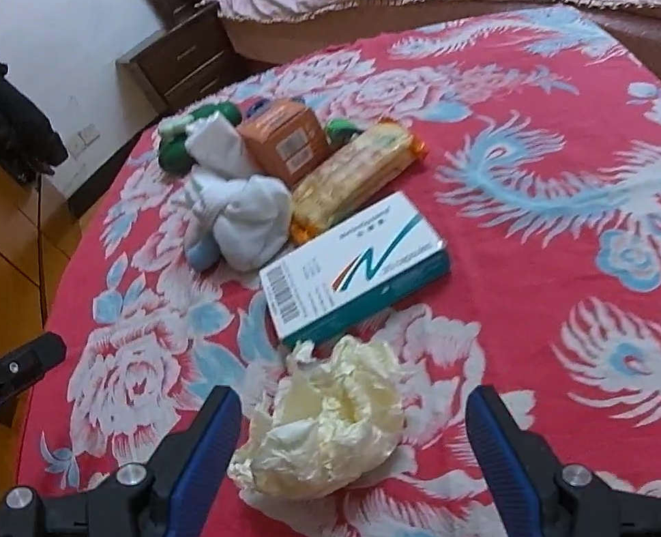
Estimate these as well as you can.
How far is the orange carton at pixel column 285, row 139 located from the red flowered tablecloth at pixel column 589, row 426?
About 24.2 centimeters
How far is the point at column 596, row 456 located from the point at column 187, row 494?
About 13.9 centimeters
How far is the crumpled pale yellow tissue at pixel column 327, row 432 located from the golden snack wrapper at pixel column 356, row 170?
About 15.7 centimeters
